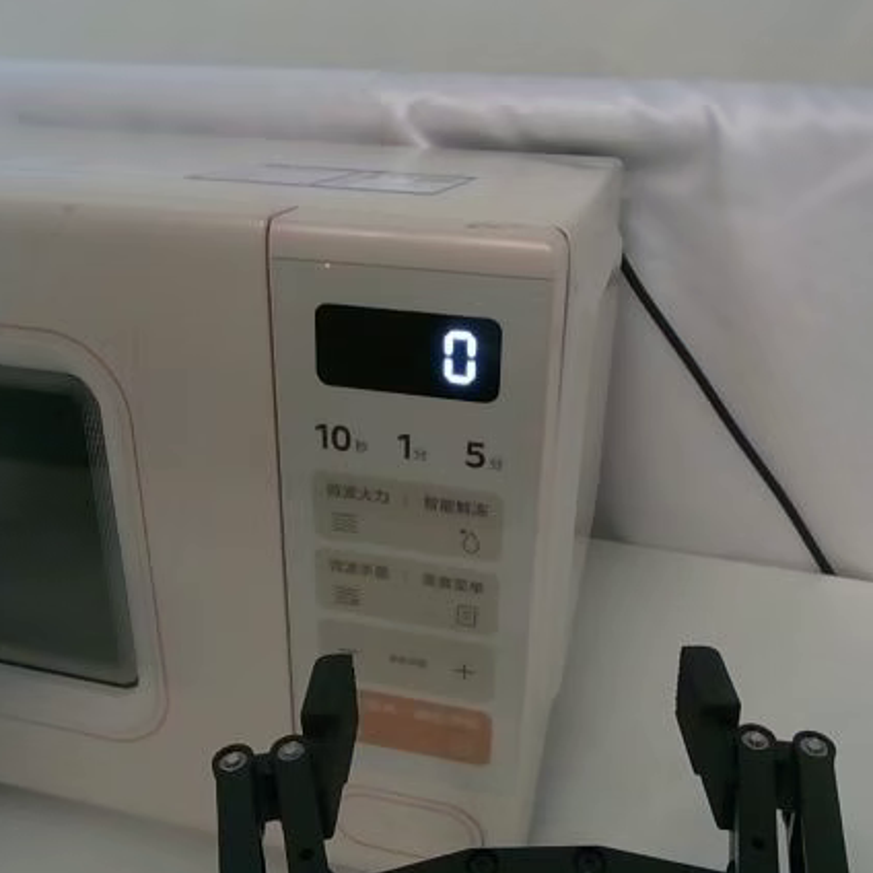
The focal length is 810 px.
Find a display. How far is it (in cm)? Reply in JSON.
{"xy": [408, 351], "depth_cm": 22.0}
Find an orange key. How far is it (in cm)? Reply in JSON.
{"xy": [421, 736], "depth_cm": 26.7}
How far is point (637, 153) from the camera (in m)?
0.46
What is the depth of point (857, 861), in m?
0.33
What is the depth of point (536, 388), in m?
0.22
